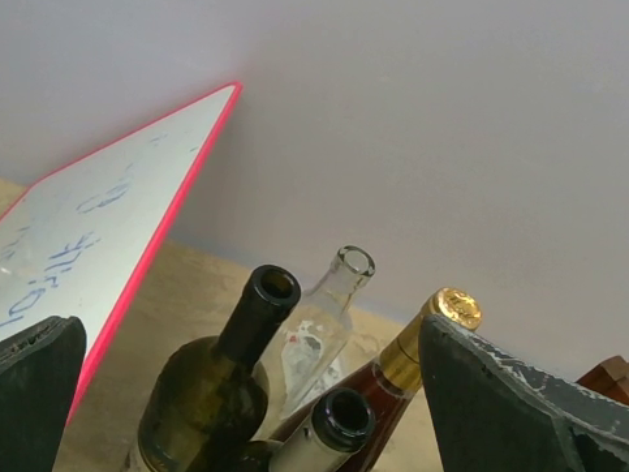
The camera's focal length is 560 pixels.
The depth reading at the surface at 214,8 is 0.51 m.
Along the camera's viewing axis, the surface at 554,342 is 0.76 m out.
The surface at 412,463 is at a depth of 0.61 m.
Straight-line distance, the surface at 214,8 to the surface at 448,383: 0.47 m.
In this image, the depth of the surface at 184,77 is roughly 0.56 m.
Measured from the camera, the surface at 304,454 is 0.27 m away.
